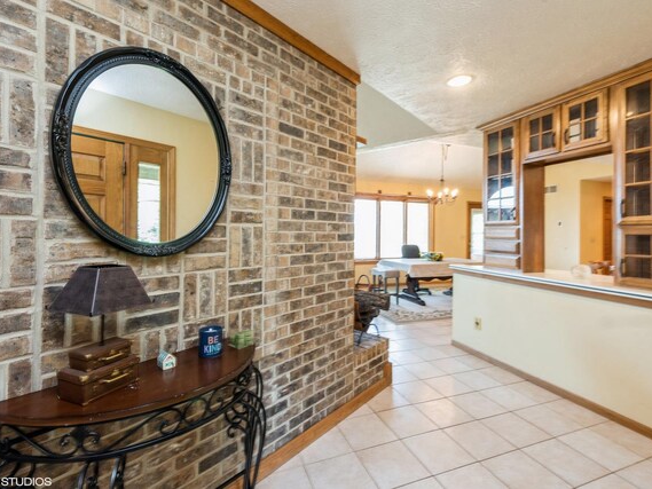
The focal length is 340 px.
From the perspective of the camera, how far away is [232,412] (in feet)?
5.38

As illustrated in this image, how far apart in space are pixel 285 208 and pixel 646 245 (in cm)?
238

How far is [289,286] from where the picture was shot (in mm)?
1901

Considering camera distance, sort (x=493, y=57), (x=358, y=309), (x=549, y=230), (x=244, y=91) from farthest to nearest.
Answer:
1. (x=549, y=230)
2. (x=358, y=309)
3. (x=493, y=57)
4. (x=244, y=91)

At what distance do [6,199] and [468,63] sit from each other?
248 centimetres

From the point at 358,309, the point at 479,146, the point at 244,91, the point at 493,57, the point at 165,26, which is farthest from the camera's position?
the point at 479,146

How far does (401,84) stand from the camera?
254cm

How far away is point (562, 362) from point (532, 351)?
0.83 feet

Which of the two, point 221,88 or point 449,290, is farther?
point 449,290

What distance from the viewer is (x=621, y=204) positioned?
2.32m

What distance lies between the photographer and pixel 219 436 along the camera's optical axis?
5.14ft

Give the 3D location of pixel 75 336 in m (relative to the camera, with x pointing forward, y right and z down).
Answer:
(1.12, -0.83, 0.30)

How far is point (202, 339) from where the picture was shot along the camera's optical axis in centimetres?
135

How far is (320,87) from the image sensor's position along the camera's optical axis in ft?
6.86

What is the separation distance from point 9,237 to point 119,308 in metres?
0.39

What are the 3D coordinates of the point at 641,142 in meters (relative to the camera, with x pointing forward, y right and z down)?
(2.23, 2.09, -0.68)

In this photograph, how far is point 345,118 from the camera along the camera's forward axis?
230 cm

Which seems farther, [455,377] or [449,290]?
[449,290]

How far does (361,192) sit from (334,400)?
5616 millimetres

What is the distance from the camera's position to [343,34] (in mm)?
1896

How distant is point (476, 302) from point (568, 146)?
1625 mm

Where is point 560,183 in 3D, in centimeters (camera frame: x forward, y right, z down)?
(631, 441, -114)

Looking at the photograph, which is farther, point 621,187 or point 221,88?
point 621,187
